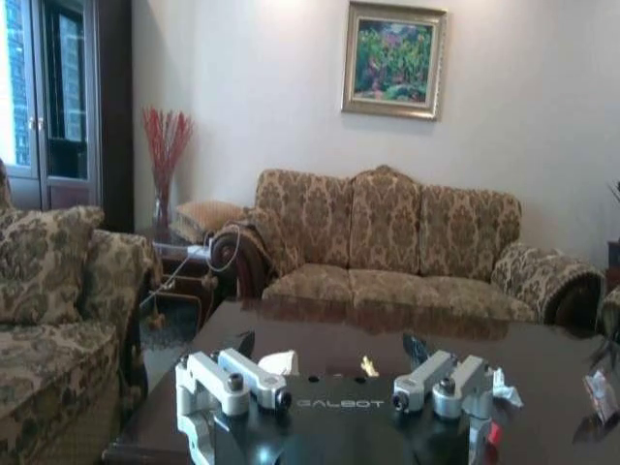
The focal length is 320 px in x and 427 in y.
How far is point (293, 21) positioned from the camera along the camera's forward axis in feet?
8.61

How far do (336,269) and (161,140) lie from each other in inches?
64.49

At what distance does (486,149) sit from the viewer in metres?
2.65

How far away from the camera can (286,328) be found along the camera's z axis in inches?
47.31

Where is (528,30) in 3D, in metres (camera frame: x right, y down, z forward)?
(1.760, -1.258, 2.560)

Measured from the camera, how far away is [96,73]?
7.547 feet

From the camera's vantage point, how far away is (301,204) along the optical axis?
2.43m

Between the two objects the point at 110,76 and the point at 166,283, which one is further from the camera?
the point at 110,76

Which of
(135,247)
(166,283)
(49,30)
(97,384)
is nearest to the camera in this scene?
(97,384)

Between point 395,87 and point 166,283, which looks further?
point 395,87

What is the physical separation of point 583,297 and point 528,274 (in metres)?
0.28

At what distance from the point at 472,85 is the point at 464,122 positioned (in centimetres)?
23.1

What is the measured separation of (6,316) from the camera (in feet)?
3.78

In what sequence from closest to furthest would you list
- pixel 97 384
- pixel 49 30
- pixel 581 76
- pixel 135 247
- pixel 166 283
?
pixel 97 384 < pixel 135 247 < pixel 166 283 < pixel 49 30 < pixel 581 76

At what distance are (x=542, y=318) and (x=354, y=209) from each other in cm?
130.0

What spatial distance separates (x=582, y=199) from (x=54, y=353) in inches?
140.31

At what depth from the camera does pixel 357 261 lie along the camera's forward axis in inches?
94.76

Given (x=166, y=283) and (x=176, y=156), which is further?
(x=176, y=156)

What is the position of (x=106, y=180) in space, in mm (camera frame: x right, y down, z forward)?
(-1622, -319, 2445)

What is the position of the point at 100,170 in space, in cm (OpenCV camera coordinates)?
(-163.0, -37.3, 238.8)

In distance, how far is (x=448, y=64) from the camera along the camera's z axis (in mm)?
2605

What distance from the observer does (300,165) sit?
8.948ft

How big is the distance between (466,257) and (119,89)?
2.91m
